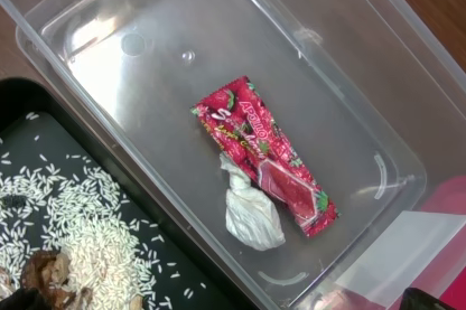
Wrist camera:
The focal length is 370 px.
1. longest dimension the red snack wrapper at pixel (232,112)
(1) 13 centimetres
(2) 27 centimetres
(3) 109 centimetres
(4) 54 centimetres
(1) 13 centimetres
